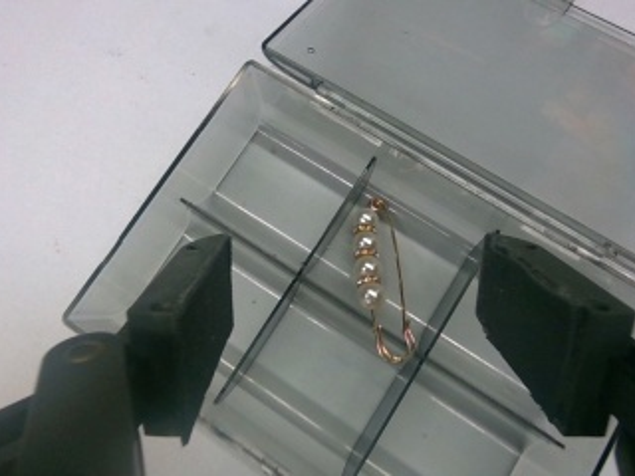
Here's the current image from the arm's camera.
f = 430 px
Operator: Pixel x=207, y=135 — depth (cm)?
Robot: 17.1 centimeters
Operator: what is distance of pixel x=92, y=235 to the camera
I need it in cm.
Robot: 20.5 centimeters
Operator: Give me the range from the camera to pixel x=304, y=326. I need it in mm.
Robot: 191 millimeters
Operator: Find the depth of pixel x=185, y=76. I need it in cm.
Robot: 21.8 centimeters
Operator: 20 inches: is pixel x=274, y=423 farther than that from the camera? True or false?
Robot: false
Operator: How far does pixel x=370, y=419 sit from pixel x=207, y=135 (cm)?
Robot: 13.5 centimeters
